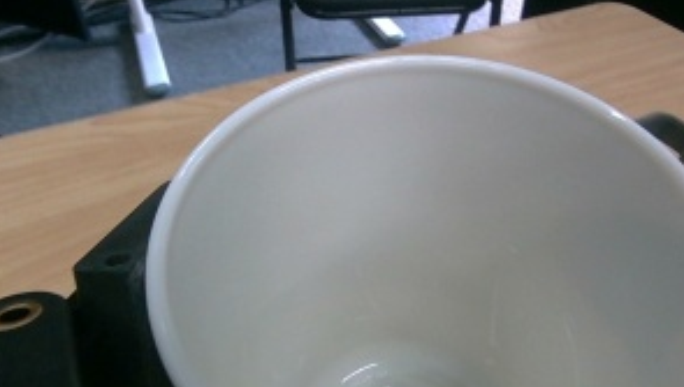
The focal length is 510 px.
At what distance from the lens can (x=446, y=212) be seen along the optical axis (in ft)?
0.315

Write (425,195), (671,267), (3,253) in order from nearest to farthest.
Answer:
(671,267)
(425,195)
(3,253)

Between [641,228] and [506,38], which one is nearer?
[641,228]

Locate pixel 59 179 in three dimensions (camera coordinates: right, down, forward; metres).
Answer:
(-0.165, -0.008, 0.300)

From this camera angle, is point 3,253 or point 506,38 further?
point 506,38

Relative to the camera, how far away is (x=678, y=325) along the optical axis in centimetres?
6.5

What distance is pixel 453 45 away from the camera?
0.403 m

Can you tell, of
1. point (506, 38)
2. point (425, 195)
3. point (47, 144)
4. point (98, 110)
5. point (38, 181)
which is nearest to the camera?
point (425, 195)

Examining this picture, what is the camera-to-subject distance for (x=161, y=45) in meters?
1.649

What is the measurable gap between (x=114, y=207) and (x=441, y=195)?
237mm

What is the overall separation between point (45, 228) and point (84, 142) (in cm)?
7.3

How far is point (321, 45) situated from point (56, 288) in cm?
146.1

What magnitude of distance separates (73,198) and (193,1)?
69.19 inches

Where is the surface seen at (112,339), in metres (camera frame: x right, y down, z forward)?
(-0.032, 0.020, 0.072)

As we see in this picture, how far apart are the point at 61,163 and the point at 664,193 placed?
324mm

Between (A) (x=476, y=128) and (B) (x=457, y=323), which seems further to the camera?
(B) (x=457, y=323)

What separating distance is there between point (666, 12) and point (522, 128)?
140.6cm

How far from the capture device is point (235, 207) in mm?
79

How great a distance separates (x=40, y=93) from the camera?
57.45 inches

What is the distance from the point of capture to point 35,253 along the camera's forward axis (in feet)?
0.856

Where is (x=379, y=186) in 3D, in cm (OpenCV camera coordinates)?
(0.7, -0.1, 9.4)

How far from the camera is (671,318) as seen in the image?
0.218 ft

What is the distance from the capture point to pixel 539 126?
0.269ft
